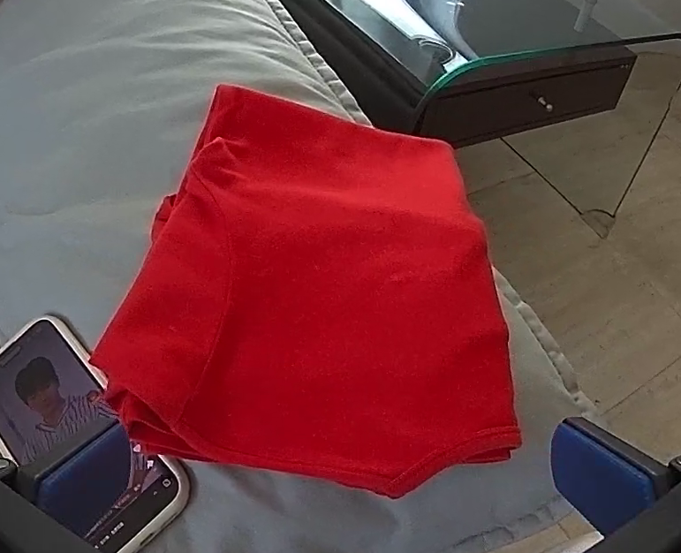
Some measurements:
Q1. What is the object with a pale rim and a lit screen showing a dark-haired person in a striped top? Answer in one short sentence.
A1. It is a smartphone.

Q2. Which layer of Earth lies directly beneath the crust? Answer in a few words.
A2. The mantle

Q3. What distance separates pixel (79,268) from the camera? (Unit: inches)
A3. 16.0

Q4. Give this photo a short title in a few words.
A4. Folded red garment on soft upholstery

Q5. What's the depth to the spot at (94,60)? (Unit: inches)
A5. 19.9

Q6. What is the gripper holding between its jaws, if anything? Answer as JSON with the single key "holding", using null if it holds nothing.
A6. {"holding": null}

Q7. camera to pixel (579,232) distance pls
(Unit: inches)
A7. 40.9

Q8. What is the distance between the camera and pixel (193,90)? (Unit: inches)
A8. 18.8

